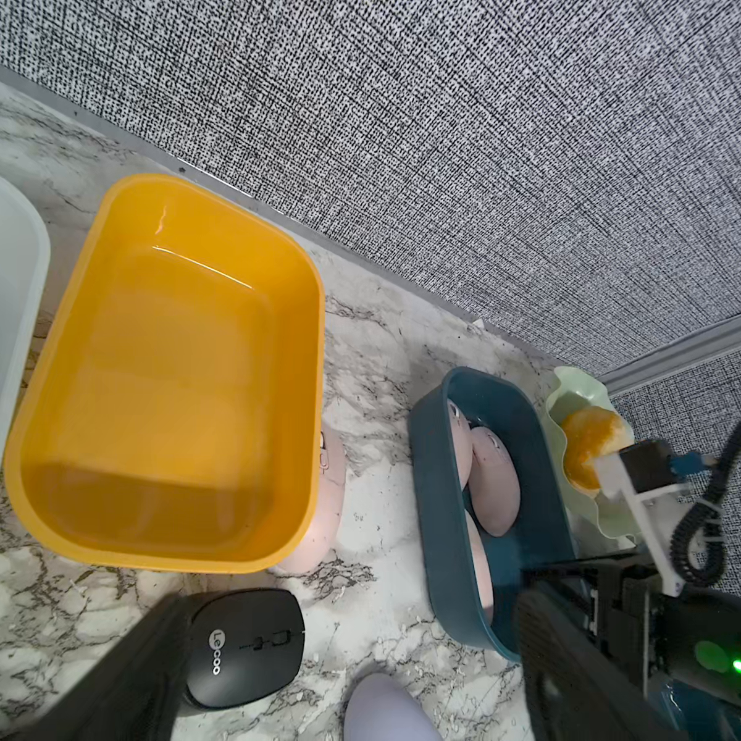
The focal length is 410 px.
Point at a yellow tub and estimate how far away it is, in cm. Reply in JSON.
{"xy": [165, 441], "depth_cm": 28.2}
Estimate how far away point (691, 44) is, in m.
0.347
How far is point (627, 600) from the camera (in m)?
0.253
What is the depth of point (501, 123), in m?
0.399
